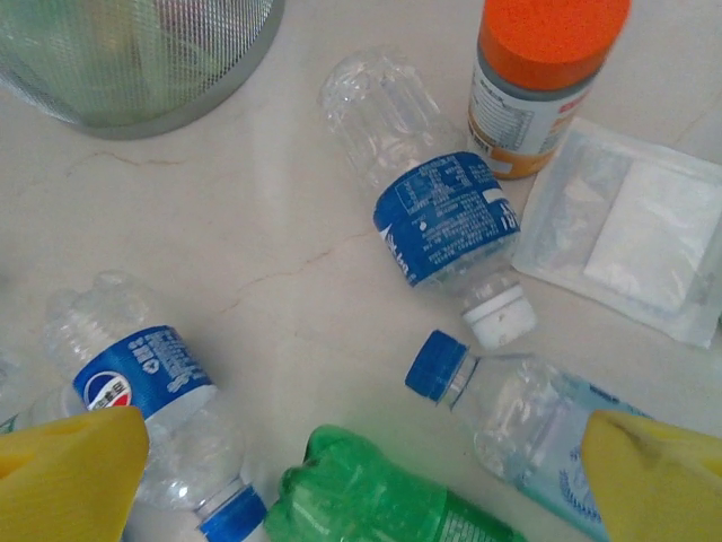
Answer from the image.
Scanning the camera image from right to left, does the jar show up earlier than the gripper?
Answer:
yes
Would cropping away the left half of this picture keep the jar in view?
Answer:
yes
